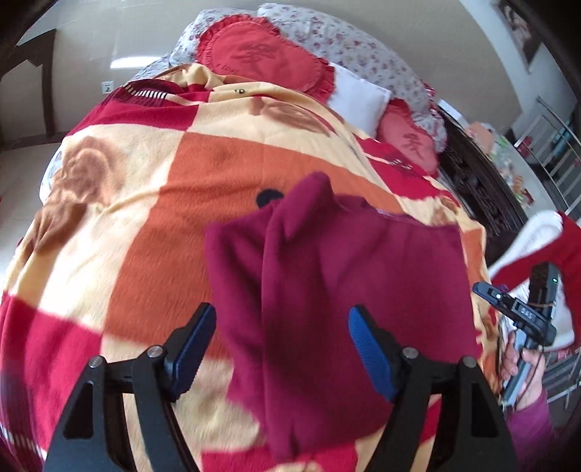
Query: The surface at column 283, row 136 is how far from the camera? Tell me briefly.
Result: Maybe 275 millimetres.
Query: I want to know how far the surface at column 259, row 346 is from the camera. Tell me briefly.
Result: Roughly 148 millimetres from the viewpoint.
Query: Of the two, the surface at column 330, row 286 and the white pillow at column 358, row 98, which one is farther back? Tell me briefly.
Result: It would be the white pillow at column 358, row 98.
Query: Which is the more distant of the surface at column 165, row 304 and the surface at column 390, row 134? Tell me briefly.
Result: The surface at column 390, row 134, I'd say.
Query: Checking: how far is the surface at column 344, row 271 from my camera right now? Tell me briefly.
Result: Close to 202 millimetres.
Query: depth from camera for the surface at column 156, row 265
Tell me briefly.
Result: The surface at column 156, row 265 sits about 158 millimetres away.
